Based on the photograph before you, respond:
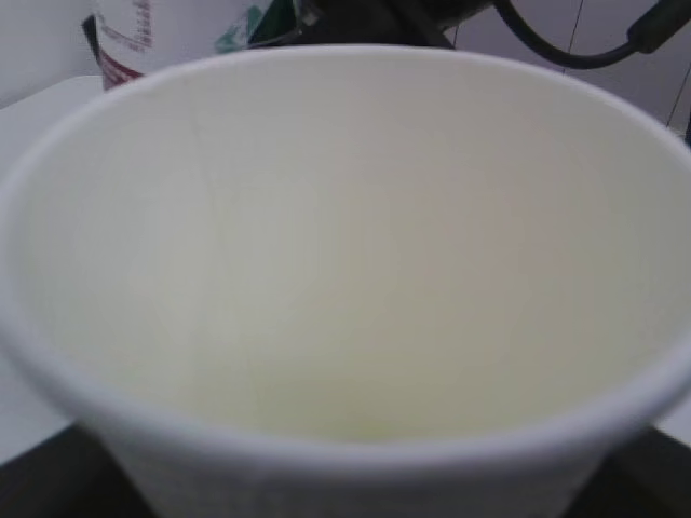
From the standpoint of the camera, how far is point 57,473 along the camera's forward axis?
0.223 ft

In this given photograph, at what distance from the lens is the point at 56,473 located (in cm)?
6.8

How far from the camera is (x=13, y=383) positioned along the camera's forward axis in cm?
24.6

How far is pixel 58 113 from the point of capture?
52.3 cm
